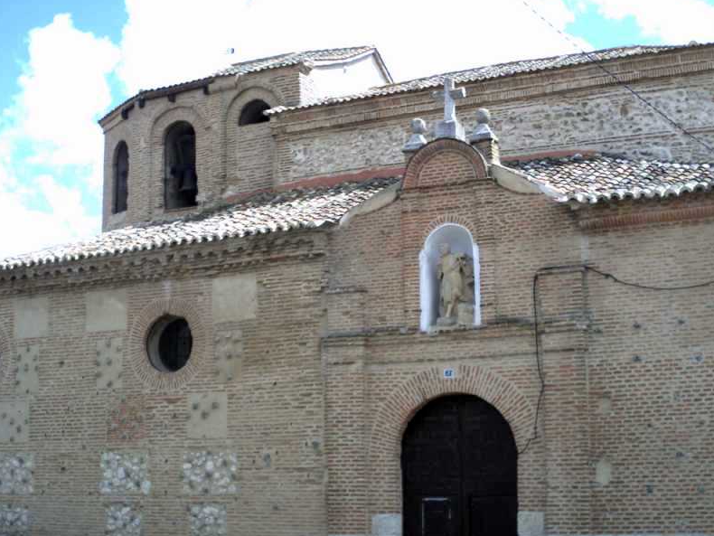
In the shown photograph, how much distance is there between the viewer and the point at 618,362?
499 inches

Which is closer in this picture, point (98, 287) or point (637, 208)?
point (637, 208)

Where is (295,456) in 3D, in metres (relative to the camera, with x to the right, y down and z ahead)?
(-0.82, 2.53, 14.16)

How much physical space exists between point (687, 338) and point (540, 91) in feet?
18.6

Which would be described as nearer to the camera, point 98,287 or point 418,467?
point 418,467

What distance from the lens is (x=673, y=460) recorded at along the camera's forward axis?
12259mm

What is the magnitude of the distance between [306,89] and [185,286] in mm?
5625

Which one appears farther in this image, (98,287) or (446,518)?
(98,287)

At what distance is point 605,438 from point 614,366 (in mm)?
873

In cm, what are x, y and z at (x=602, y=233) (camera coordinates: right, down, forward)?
(303, -42, 1308)

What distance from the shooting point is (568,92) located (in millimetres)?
16528

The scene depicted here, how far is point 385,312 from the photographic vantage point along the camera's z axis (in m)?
14.0

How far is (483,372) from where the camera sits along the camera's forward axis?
13272 millimetres

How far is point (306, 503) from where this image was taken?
13970 mm

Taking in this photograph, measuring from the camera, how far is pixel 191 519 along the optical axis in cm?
1479

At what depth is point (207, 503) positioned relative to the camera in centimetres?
1470

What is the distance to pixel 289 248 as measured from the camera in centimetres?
1472

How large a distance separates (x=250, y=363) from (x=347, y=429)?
6.01ft

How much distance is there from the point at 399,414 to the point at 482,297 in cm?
185

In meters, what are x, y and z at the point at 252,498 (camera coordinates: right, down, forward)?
(-1.42, 3.14, 14.37)

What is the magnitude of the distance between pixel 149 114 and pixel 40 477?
26.2ft
